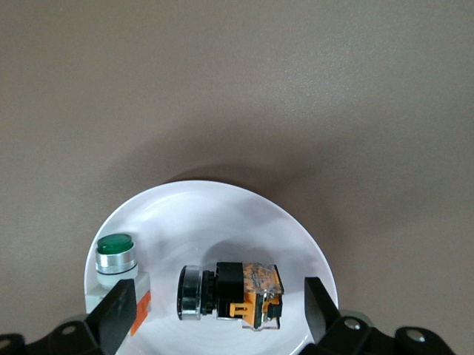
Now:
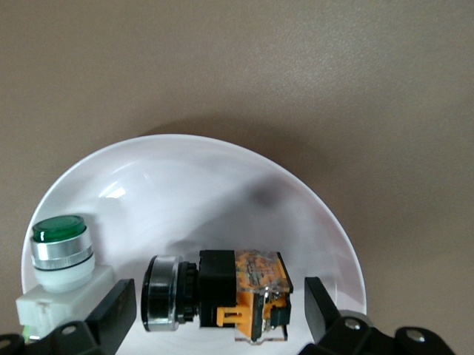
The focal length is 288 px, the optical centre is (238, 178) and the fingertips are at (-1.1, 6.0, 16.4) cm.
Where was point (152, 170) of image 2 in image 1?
[182, 203]
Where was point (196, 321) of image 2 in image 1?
[214, 313]
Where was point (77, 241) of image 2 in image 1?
[127, 254]
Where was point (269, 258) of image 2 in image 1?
[268, 269]
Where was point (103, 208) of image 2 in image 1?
[145, 228]
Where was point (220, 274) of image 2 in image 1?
[232, 280]
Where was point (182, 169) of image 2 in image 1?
[204, 203]
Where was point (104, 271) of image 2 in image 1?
[143, 276]
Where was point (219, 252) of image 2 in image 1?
[231, 264]
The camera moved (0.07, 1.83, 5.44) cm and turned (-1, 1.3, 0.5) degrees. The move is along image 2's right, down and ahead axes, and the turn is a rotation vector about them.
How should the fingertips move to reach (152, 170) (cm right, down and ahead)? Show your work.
In image 1: (182, 203)
Lens distortion: small
Without the rotation = (182, 203) rotated by (1, -1.3, -0.5) degrees = (175, 199)
Shift in y = 199 − 170 = 29 px
Pixels from centre = 199 − 178 = 21 px
Depth = (focal length × move down − pixels from centre × move ahead) / shift = (288 × 1.83 − 21 × 5.44) / 29 = (527.04 − 114.24) / 29 = 412.8 / 29 = 14.2 cm
Right of the camera = (x − centre x) × depth / focal length = (152 − 238) × 14.2 / 288 = -4.2 cm
Down from the camera = (y − centre y) × depth / focal length = (170 − 178) × 14.2 / 288 = -0.4 cm
Offset = (right, down, depth) − fingertips = (-4.2, -0.4, 14.2) − (-1.1, 6.0, 16.4) = (-3.1, -6.4, -2.2) cm
Between the fingers? no
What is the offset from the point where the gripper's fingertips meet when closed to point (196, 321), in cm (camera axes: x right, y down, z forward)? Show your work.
In image 1: (214, 313)
Lens distortion: small, but there's too little parallax to triangulate reliably
Estimated depth ≈ 17.1 cm
Right of the camera = (x − centre x) × depth / focal length = (196 − 238) × 17.1 / 288 = -2.5 cm
Down from the camera = (y − centre y) × depth / focal length = (321 − 178) × 17.1 / 288 = 8.5 cm
Offset = (right, down, depth) − fingertips = (-2.5, 8.5, 17.1) − (-1.1, 6.0, 16.4) = (-1.4, 2.5, 0.7) cm
Between the fingers? no
